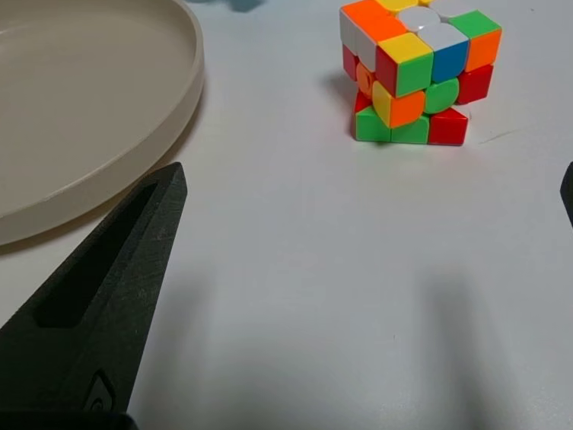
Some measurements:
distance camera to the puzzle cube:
8.4 inches
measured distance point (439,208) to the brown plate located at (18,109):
9.7 inches
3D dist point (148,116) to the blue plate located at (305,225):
no blue plate in this image
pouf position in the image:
not in this picture
